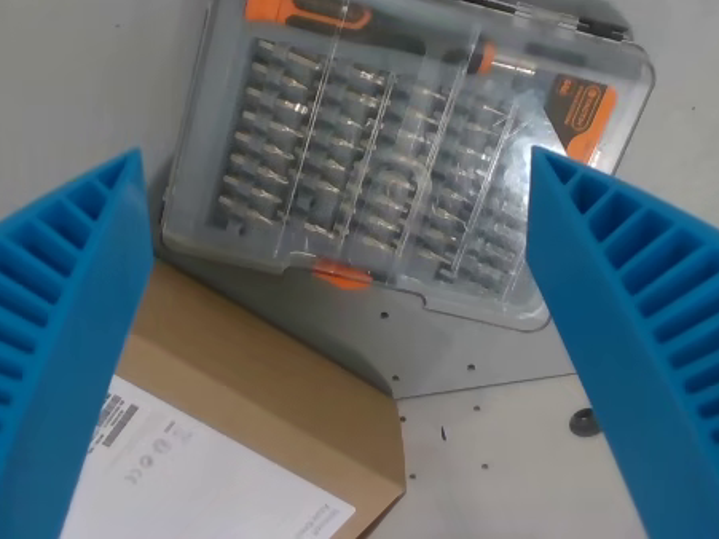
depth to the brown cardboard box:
388 millimetres.
